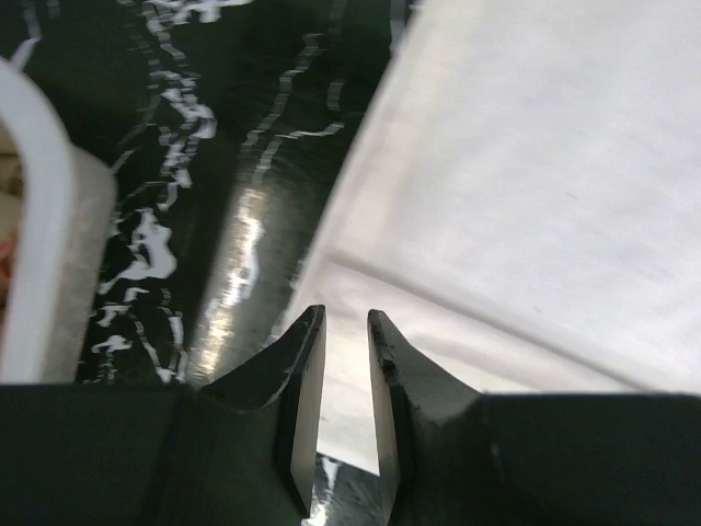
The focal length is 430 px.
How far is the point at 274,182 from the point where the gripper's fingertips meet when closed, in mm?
111

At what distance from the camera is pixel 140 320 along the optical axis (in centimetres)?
24.9

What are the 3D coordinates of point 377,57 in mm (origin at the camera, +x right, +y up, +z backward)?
(13, 106, -215)

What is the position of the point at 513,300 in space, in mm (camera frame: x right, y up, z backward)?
(91, -19, -240)

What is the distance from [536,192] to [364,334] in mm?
122

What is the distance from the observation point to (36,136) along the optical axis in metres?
0.136

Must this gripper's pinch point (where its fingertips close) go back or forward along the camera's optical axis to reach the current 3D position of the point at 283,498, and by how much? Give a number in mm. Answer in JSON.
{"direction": "back", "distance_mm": 78}

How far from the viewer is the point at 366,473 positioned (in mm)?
268

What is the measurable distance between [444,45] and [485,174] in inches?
2.69

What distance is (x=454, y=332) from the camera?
0.245 metres

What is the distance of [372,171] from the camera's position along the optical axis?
0.745 feet

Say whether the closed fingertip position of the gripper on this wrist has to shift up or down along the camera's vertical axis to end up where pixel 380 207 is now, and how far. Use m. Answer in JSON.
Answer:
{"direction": "up", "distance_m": 0.051}

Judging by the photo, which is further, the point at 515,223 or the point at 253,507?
the point at 515,223

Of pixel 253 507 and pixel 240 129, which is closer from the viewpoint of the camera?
pixel 253 507

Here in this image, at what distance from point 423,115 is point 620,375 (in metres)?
0.188

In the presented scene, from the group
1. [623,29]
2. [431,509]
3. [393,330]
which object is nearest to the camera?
[431,509]

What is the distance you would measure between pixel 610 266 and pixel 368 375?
0.489 feet

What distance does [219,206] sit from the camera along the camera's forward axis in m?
0.233

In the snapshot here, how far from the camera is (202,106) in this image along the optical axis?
22.2 cm

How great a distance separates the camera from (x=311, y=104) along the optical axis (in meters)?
0.221

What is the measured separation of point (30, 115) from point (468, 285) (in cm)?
20.6

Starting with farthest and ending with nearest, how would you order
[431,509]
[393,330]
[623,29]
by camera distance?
[623,29] → [393,330] → [431,509]

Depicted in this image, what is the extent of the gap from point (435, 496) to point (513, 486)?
29 mm

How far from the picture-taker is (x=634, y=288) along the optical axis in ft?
0.777

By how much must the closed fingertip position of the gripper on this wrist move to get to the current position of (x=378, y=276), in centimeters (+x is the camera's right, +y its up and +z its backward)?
(1.7, 1.4, -9.0)

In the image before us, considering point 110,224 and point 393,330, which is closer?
point 393,330

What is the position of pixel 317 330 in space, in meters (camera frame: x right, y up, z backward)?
(-0.010, -0.018, -0.125)
